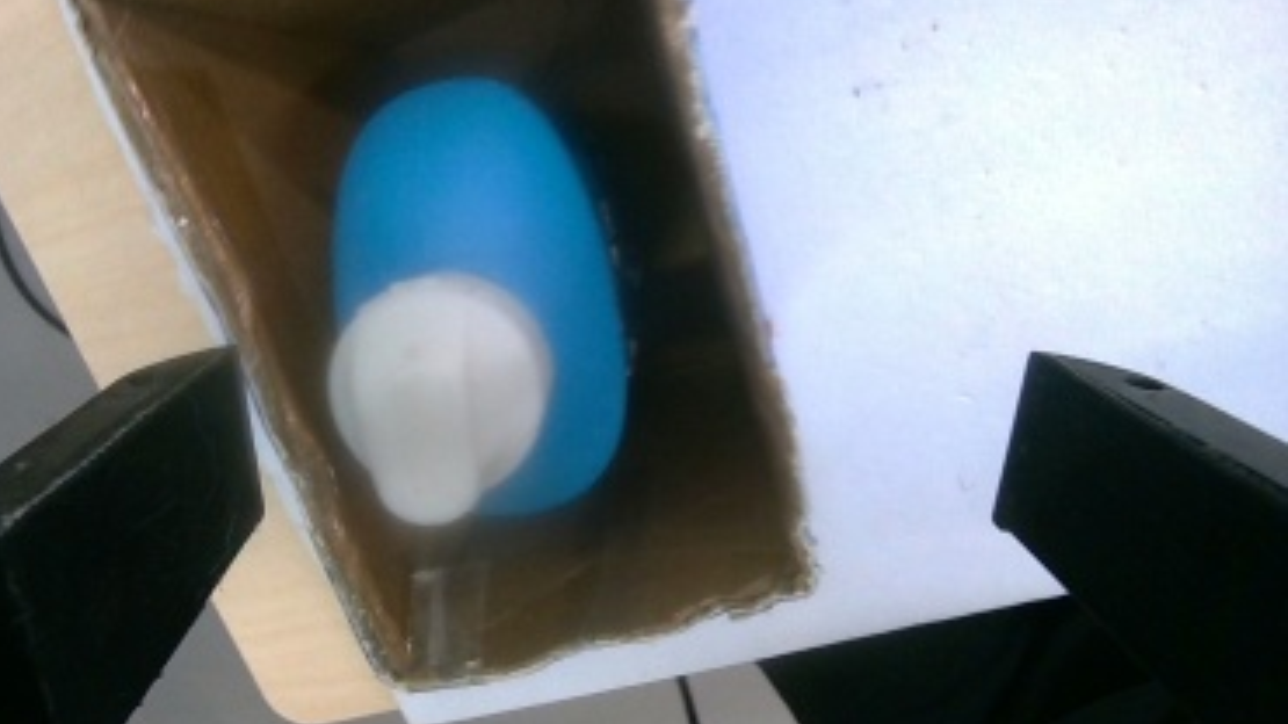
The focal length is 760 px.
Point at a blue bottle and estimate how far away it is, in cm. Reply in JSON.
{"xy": [482, 349], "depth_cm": 10.5}
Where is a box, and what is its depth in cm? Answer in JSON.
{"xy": [259, 33], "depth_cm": 18.3}
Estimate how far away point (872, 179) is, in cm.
27.4
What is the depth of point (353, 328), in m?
0.11
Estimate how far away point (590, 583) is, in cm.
17.0
